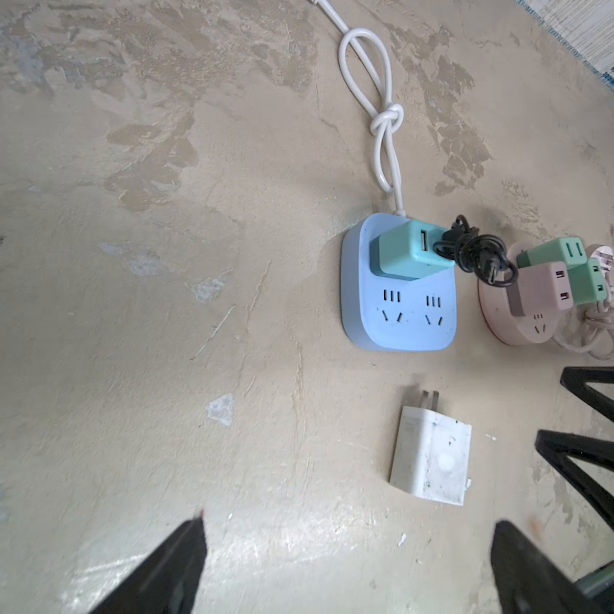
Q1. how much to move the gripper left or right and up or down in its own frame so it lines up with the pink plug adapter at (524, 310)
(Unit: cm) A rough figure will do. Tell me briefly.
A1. Move 18 centimeters to the right and 8 centimeters down.

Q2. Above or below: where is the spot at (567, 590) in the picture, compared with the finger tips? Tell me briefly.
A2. In the picture, the spot at (567, 590) is below the finger tips.

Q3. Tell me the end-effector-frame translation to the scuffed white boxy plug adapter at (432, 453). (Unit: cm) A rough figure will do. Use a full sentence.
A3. You'd move 6 centimeters to the right, 12 centimeters down and 11 centimeters forward.

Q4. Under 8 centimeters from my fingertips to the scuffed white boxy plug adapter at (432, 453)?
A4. no

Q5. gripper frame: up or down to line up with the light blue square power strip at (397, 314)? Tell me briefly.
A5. It's down in the gripper's frame.

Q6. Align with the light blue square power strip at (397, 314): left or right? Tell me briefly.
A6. Right, I think.

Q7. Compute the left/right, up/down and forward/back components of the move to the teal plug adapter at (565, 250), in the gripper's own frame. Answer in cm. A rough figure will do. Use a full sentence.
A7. It's 21 centimeters to the right, 2 centimeters down and 25 centimeters forward.

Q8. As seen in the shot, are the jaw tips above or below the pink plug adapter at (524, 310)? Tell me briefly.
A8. In the shot, the jaw tips are below the pink plug adapter at (524, 310).

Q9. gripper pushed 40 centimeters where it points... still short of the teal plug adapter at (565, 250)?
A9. no

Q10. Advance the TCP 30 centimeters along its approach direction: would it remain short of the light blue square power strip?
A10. no

